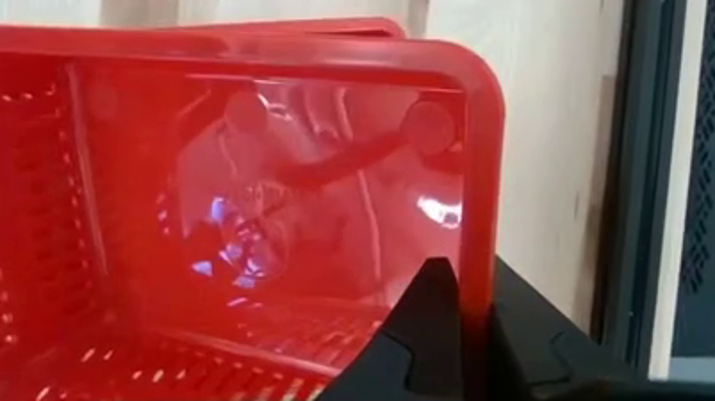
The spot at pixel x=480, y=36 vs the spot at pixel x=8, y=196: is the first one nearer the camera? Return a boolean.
False
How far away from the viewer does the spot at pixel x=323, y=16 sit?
24.2 centimetres.
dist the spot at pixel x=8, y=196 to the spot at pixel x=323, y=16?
13.5 centimetres.
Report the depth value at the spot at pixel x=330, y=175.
16.2 centimetres.
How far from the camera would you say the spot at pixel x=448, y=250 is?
15.8 centimetres.
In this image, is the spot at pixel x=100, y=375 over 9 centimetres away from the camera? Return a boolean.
True
